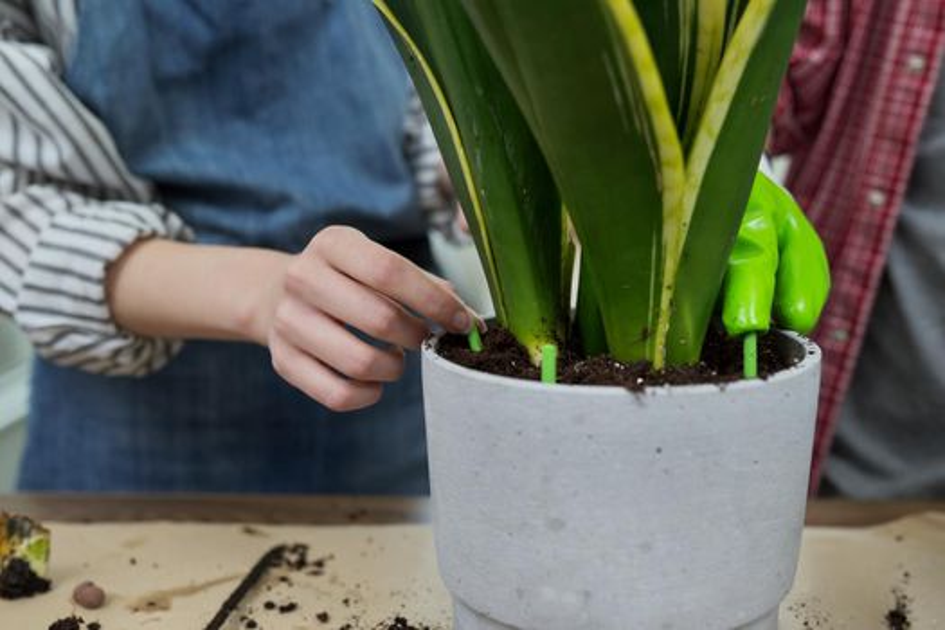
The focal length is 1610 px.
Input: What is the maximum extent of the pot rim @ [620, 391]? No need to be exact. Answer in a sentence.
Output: The length of the pot rim @ [620, 391] is about 18 centimeters.
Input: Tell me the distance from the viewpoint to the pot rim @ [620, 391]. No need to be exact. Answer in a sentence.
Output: The pot rim @ [620, 391] appears at a camera distance of 72 centimeters.
